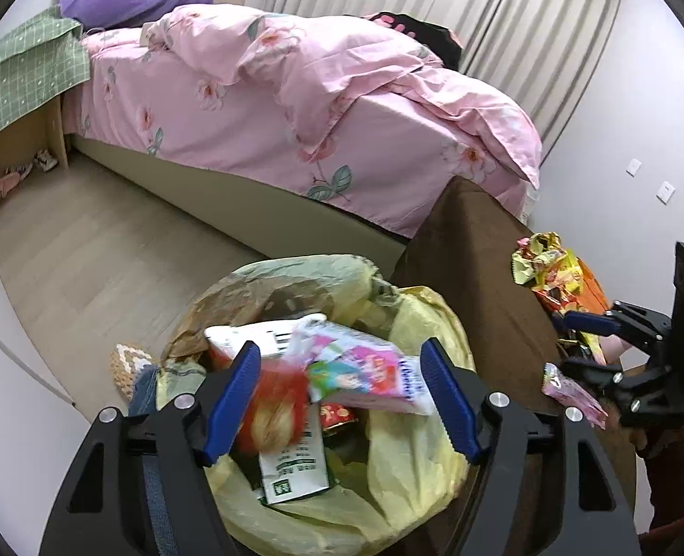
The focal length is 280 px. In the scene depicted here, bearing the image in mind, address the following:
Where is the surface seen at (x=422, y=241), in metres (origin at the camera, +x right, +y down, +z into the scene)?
(0.129, -0.059, 0.440)

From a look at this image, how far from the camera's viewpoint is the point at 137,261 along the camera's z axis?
0.696 metres

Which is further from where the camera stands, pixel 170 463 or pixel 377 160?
pixel 377 160

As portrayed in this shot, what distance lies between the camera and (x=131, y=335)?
56.9 cm

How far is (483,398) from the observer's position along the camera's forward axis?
0.075 metres

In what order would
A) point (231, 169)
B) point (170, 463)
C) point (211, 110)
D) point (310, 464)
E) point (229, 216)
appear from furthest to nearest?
point (229, 216), point (231, 169), point (211, 110), point (310, 464), point (170, 463)

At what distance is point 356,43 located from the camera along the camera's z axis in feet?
1.359

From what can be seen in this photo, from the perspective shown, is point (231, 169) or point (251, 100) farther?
point (231, 169)

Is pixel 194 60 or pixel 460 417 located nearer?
pixel 460 417

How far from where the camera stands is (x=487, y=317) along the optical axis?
23.4cm

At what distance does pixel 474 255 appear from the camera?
0.295 meters

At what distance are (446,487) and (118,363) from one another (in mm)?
645

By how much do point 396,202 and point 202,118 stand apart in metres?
0.532

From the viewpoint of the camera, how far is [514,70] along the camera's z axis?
1373 mm

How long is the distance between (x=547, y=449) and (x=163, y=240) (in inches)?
38.26

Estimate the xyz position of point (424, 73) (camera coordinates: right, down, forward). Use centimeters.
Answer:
(17.9, -43.5, 47.0)

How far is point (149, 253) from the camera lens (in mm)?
728

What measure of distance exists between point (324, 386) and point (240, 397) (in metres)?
0.087

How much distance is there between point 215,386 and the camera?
81 mm

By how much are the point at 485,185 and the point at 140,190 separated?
114.8 centimetres

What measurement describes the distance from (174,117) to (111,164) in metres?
0.533

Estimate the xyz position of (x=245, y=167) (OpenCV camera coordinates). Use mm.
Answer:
(-239, -275, 636)

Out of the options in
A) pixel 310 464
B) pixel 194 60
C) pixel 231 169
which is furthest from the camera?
pixel 231 169
